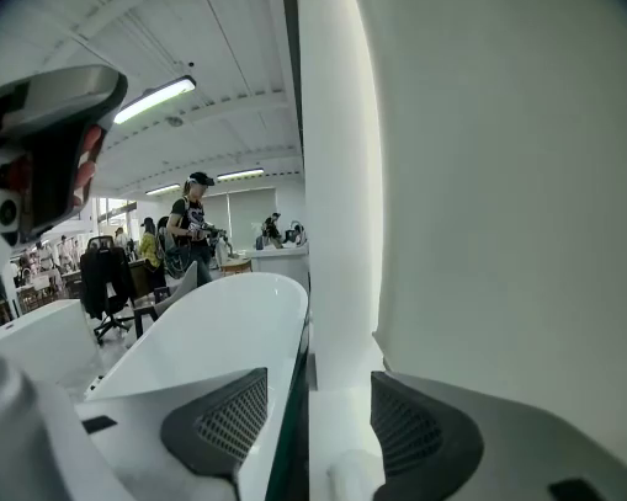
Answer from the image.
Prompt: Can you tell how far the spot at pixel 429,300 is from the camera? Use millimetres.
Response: 231 mm

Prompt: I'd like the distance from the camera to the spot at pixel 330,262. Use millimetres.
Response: 415 mm

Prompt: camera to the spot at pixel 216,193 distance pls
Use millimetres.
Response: 4831 mm

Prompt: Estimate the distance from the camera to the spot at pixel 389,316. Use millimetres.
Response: 358 mm

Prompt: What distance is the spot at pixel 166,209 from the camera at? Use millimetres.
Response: 4406 mm

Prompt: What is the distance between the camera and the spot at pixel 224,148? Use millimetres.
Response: 3110 mm

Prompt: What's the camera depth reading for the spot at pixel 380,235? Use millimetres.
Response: 402 mm

